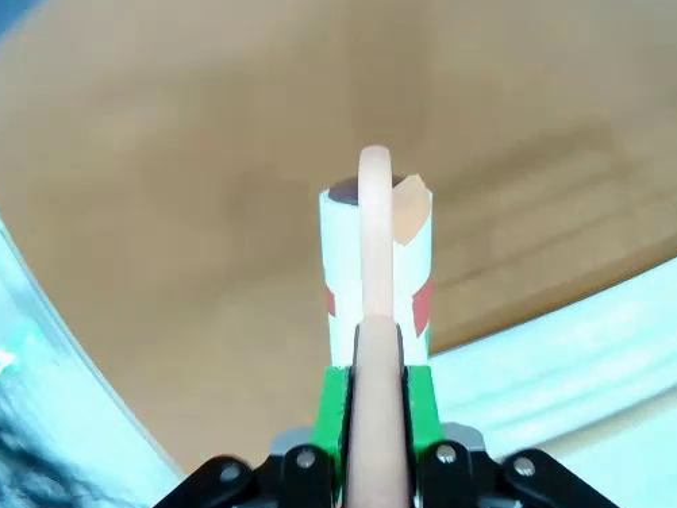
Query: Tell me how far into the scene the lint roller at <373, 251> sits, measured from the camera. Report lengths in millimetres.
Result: About 166 millimetres.
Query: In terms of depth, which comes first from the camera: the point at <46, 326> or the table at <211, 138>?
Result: The table at <211, 138>.
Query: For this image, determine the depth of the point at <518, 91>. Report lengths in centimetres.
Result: About 28.4 centimetres.
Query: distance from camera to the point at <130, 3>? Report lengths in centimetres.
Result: About 27.5 centimetres.
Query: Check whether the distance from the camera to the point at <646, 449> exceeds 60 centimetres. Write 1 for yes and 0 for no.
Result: 0
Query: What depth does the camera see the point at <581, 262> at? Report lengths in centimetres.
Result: About 32.8 centimetres.
